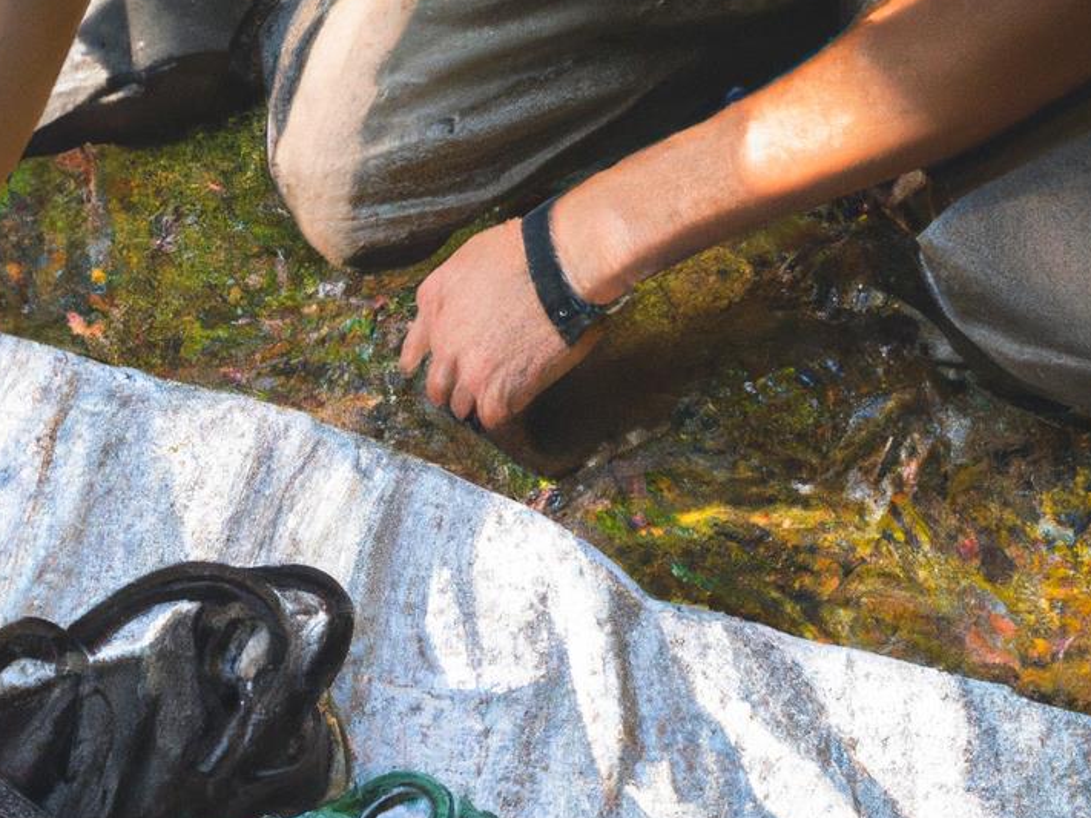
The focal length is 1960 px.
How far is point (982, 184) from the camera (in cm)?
89.7
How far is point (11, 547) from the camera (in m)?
0.803
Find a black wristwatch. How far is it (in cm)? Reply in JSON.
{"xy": [557, 280], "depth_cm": 90.1}
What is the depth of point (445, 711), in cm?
76.5
